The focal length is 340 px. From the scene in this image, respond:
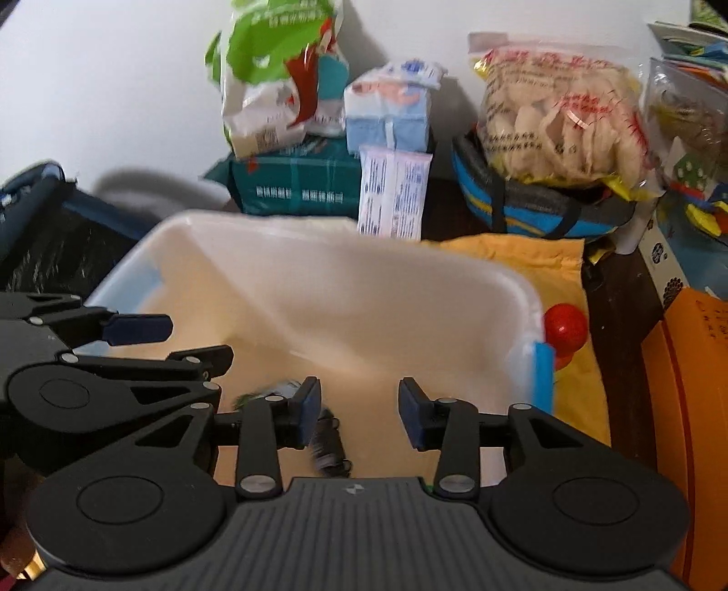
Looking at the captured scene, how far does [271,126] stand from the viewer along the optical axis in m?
0.39

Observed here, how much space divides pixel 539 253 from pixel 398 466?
27.6cm

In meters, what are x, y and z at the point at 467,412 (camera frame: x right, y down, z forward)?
(0.030, 0.030, 0.089)

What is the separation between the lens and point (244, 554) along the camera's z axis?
38 millimetres

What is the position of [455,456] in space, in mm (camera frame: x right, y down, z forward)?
(21, 33, 67)

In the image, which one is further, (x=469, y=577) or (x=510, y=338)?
(x=510, y=338)

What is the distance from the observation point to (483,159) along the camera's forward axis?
1.144ft

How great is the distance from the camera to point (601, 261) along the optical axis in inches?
15.72

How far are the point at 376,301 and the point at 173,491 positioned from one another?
18.8cm

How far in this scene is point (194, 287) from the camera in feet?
0.85

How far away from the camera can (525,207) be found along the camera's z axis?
323 millimetres

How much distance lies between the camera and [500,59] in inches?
13.29

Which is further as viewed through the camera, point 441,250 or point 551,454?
point 441,250

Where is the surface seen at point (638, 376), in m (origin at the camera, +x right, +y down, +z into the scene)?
(0.309, 0.079, 0.279)

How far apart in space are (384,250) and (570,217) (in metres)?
0.23

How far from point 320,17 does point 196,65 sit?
32.7cm

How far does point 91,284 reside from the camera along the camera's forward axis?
21.68 inches

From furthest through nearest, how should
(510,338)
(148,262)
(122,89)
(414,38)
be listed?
1. (122,89)
2. (414,38)
3. (148,262)
4. (510,338)

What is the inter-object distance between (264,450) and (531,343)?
13.1 centimetres

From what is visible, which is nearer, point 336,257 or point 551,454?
point 551,454

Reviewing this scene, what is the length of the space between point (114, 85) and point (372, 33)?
2.041 ft

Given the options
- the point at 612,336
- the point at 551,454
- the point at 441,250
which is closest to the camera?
the point at 551,454

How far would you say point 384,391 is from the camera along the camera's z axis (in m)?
0.27
